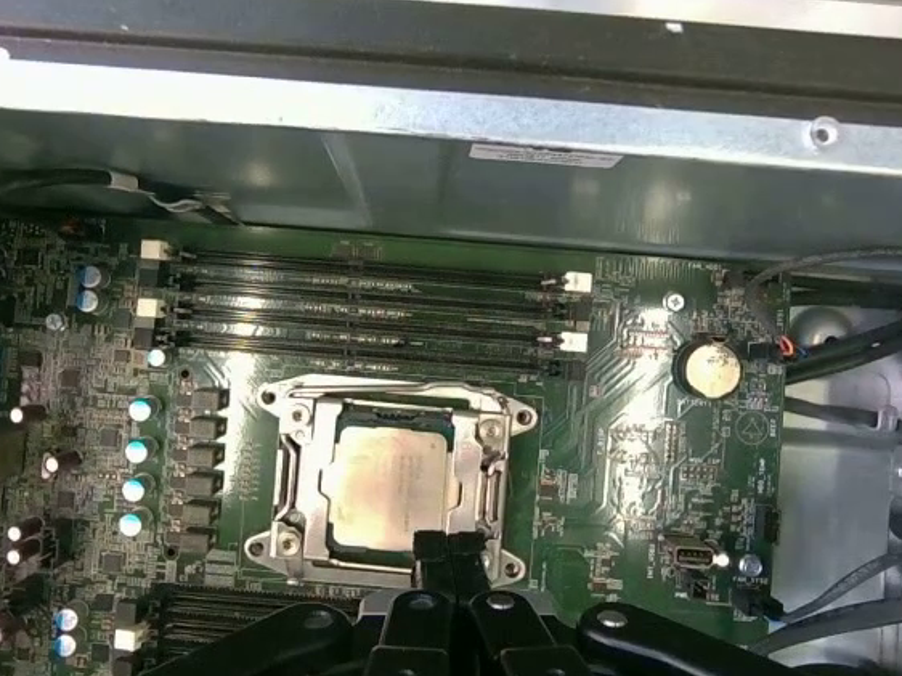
> If the round coin battery @ (705, 366) were shoved to the left across the picture, would it head toward the middle or the edge?
The middle.
> If the round coin battery @ (705, 366) were pushed sideways toward the image's nearest edge, would it go right or left?
Right.
